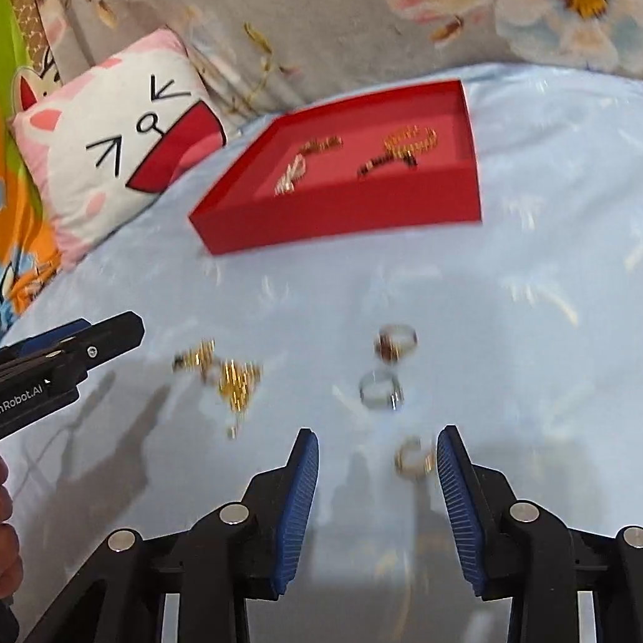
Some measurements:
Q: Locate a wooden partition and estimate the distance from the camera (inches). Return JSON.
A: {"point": null, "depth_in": null}
Q: Give a pixel on a red tray, and its distance along the optical axis in inches. Return JSON.
A: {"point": [350, 219], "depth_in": 11}
Q: Locate the cat-face cushion with one point. Return JSON.
A: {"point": [120, 138]}
